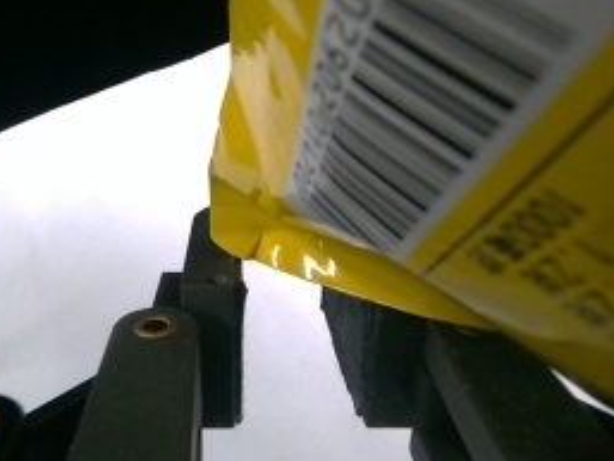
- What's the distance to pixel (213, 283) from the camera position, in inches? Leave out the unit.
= 3.0
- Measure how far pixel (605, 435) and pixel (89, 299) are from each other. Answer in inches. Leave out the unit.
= 9.4
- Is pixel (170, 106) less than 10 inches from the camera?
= Nope.
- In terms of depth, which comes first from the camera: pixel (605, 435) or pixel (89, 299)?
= pixel (605, 435)
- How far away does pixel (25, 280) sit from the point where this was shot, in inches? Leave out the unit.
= 10.4
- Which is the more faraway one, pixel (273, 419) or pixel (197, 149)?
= pixel (197, 149)
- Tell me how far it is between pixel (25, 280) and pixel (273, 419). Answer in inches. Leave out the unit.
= 6.2
